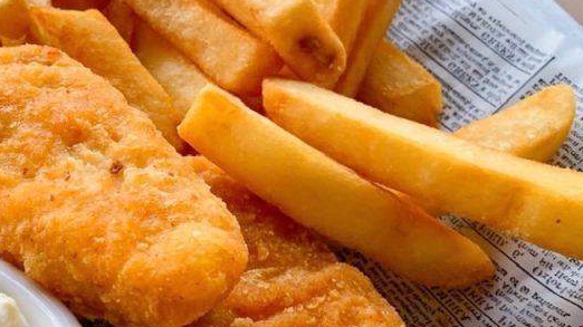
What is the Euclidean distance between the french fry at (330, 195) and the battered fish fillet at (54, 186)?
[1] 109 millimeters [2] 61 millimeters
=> [2]
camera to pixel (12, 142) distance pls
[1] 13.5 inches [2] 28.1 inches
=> [1]
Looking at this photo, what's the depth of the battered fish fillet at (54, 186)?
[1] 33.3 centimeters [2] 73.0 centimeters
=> [1]
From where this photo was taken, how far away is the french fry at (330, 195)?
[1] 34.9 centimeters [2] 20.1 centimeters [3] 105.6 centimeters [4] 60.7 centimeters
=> [1]
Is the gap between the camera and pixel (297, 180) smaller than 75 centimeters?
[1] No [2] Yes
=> [2]
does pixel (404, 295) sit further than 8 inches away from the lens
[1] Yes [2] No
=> [1]
